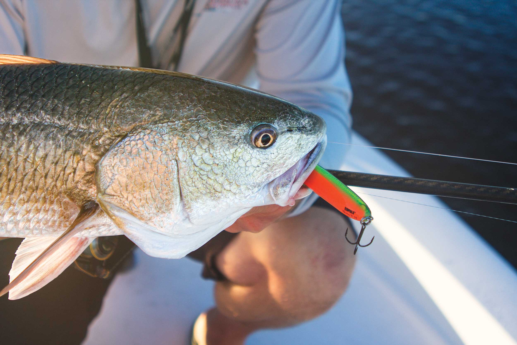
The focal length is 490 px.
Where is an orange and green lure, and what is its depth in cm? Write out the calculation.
Position in the image: (340, 199)
Edge pixels: (314, 170), (373, 237)
Span in pixels = sqrt((373 - 314)^2 + (237 - 170)^2) = 89 px
Real span ≈ 7.0 cm
Depth = focal length * real span / span in pixels = 490 * 7.0 / 89 = 38.5 cm
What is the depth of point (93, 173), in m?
0.38
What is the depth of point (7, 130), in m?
0.39
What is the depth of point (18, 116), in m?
0.39
